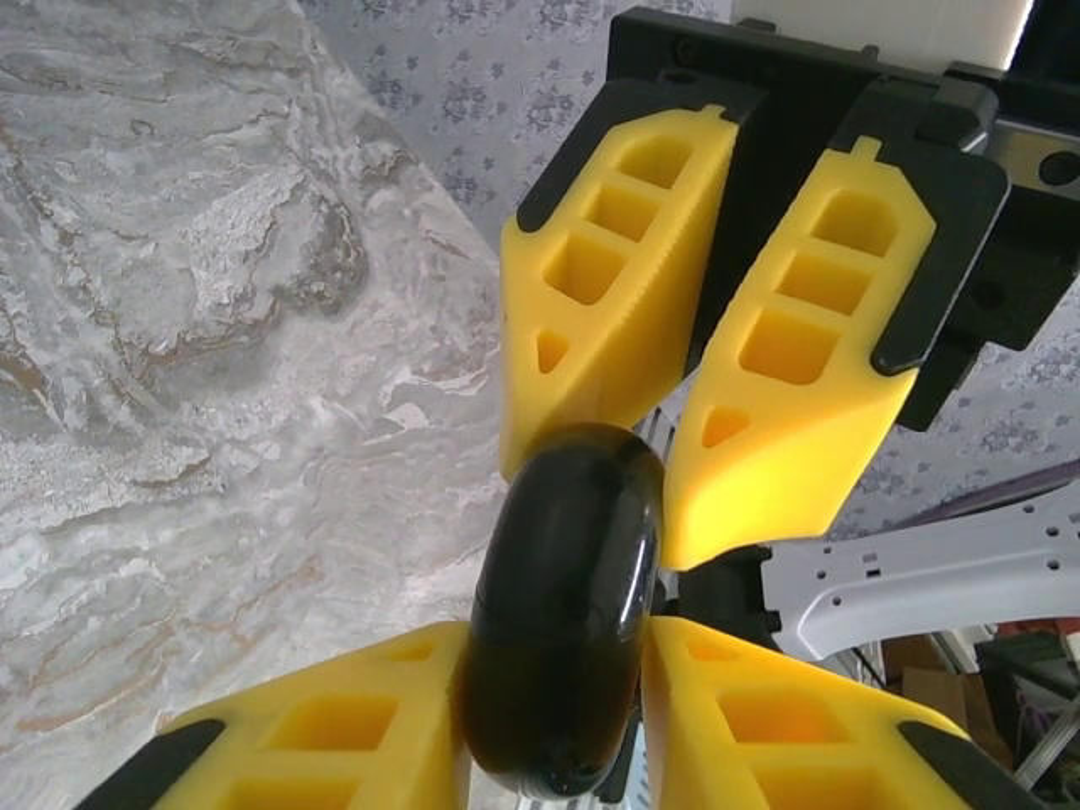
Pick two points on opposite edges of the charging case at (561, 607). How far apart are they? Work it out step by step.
Actual size ≈ 1.9 cm
Edges: (476, 593), (641, 621)
Apparent size = √((641 − 476)² + (621 − 593)²) = 167 px
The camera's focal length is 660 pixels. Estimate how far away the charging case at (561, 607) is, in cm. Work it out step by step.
Distance = focal length × actual size ÷ apparent size = 660 × 1.9 ÷ 167 = 7.5 cm
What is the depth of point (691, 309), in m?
0.11
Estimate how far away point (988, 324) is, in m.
0.13
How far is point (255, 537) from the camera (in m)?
0.34
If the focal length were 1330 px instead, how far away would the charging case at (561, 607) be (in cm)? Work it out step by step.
Distance = focal length × actual size ÷ apparent size = 1330 × 1.9 ÷ 167 = 15.1 cm
